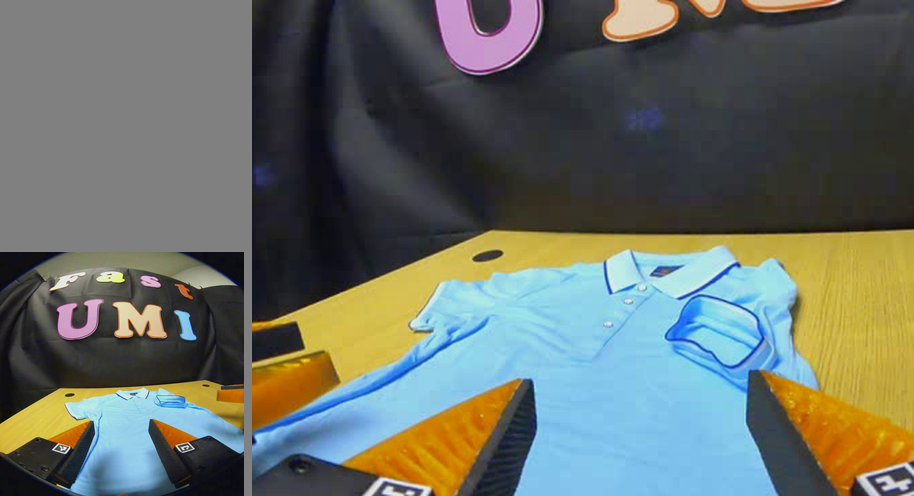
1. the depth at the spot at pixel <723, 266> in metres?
0.498
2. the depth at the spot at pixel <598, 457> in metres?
0.259
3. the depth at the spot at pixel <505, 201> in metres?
0.842
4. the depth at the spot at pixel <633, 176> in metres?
0.687
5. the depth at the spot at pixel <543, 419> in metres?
0.307
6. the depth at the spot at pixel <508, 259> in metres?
0.699
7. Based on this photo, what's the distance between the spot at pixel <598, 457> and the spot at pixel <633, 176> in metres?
0.523
